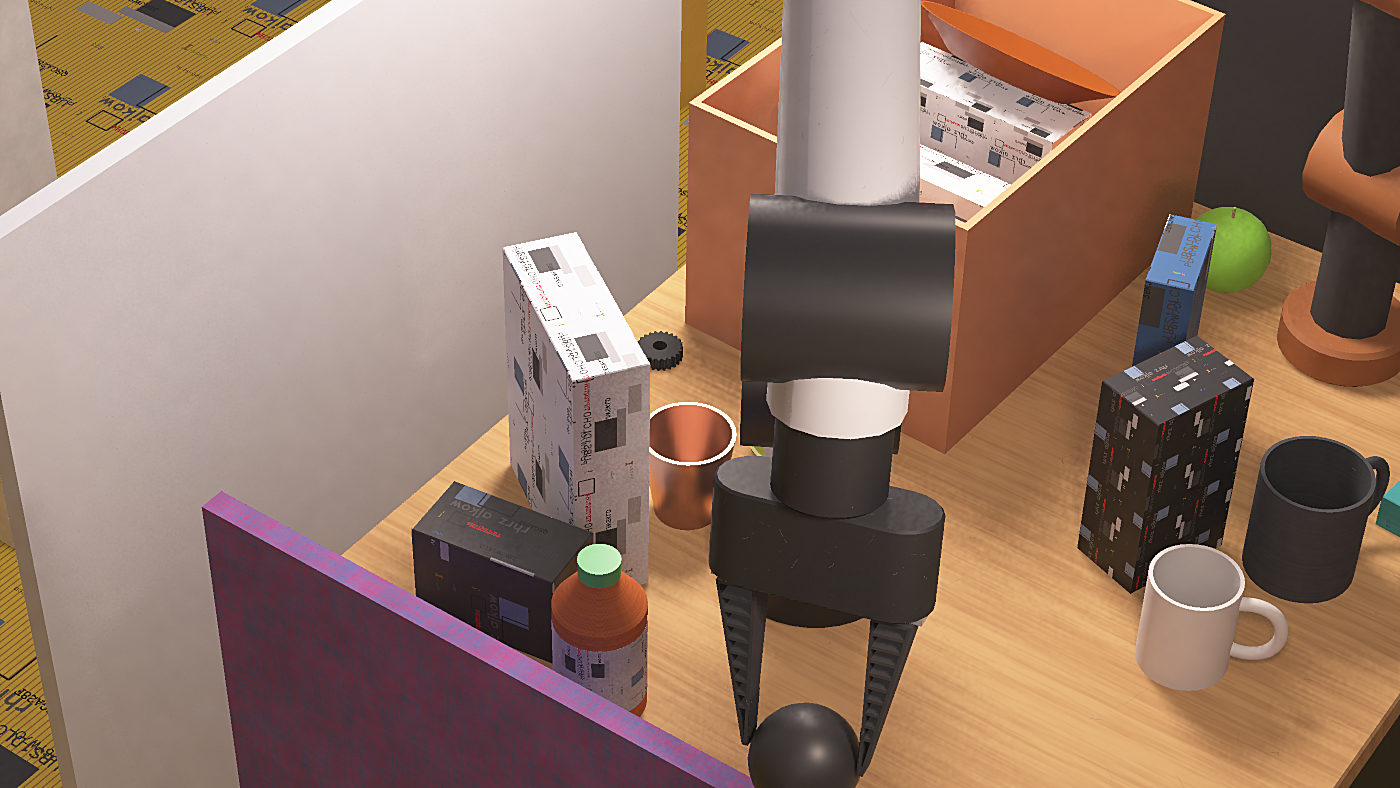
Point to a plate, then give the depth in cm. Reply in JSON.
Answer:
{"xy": [1012, 66], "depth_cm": 217.0}

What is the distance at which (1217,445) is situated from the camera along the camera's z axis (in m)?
1.980

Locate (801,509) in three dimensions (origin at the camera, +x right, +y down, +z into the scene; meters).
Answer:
(0.057, 0.065, 1.524)

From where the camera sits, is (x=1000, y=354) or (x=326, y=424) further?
(x=326, y=424)

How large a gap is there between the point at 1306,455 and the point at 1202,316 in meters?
0.271

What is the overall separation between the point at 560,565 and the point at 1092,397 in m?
0.513

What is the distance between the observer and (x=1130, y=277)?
2306mm

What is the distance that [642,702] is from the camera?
1.916 metres

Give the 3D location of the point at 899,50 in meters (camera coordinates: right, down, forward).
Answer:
(0.112, -0.193, 1.529)

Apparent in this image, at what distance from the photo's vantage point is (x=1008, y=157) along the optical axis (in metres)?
2.214

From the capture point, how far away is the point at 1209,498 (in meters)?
2.015

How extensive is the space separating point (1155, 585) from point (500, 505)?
0.470m

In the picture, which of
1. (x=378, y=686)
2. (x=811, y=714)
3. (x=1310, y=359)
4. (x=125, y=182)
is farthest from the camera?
(x=1310, y=359)

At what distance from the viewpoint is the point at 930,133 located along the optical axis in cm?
225.4

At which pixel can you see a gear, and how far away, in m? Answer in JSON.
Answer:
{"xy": [662, 350], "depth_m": 2.214}

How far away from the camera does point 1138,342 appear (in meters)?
2.064

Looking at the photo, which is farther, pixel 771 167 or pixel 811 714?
pixel 771 167

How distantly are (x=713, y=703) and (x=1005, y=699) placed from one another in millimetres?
208

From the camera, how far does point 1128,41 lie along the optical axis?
7.541ft
